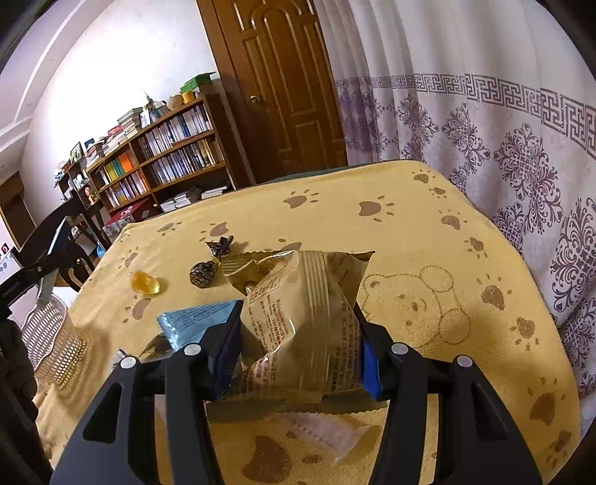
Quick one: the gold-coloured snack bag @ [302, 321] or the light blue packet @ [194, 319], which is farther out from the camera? I think the light blue packet.
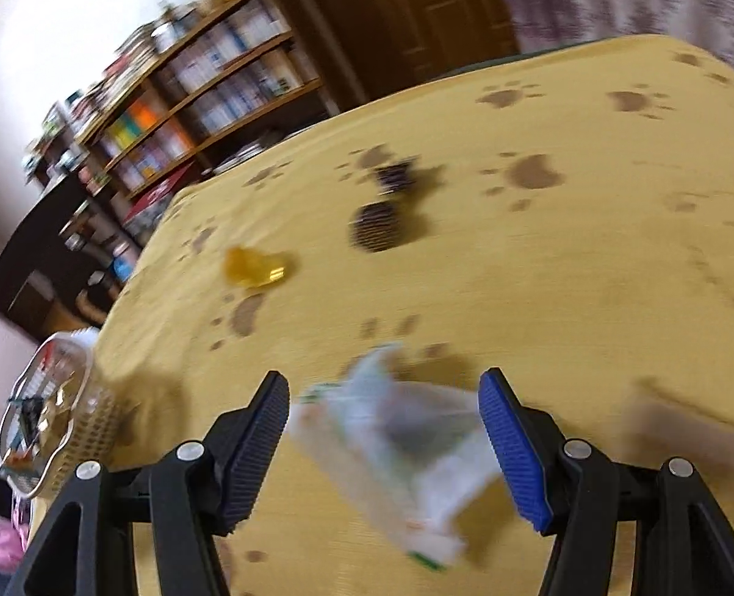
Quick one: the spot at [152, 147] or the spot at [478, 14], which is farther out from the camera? I think the spot at [152, 147].
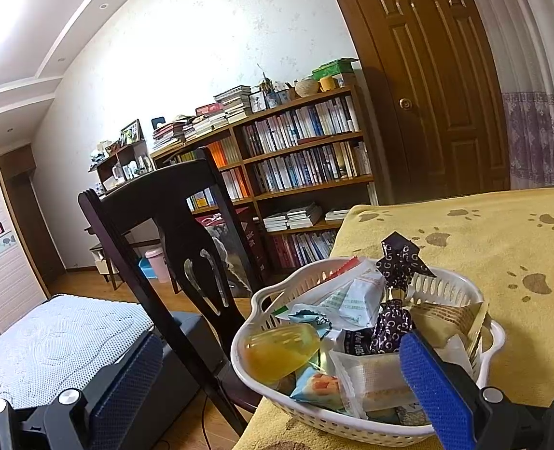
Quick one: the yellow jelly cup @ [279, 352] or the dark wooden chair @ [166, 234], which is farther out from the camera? I think the dark wooden chair.
